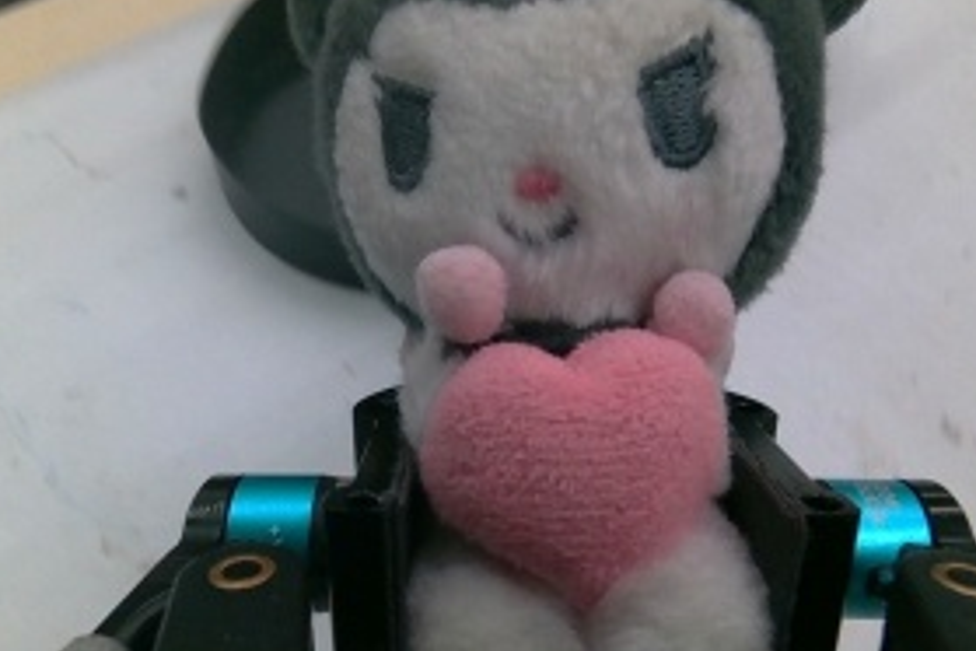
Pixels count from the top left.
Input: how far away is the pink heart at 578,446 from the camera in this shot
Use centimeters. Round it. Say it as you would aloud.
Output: Eight centimetres
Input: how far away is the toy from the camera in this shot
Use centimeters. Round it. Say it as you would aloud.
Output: Eight centimetres
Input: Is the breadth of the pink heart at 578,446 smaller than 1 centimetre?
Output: No
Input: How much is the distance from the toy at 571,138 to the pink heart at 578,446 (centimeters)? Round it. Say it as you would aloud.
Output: Three centimetres
